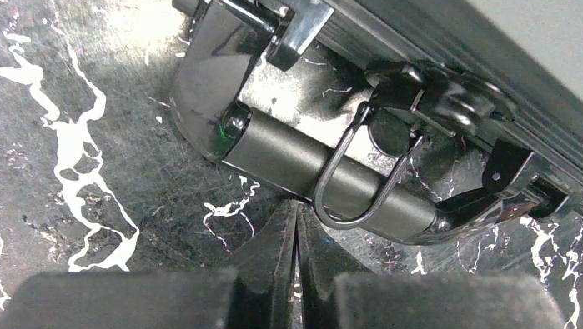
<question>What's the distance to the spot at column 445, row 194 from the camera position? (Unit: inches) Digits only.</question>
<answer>7.0</answer>
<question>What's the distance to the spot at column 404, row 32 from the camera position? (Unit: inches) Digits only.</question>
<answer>3.1</answer>
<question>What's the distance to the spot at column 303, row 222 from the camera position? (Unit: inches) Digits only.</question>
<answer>4.6</answer>
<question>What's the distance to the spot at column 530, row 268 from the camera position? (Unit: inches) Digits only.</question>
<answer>8.2</answer>
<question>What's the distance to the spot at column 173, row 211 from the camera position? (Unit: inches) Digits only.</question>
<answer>5.6</answer>
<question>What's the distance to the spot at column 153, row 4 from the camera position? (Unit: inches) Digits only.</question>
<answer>4.9</answer>
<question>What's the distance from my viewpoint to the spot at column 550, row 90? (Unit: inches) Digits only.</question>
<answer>2.8</answer>
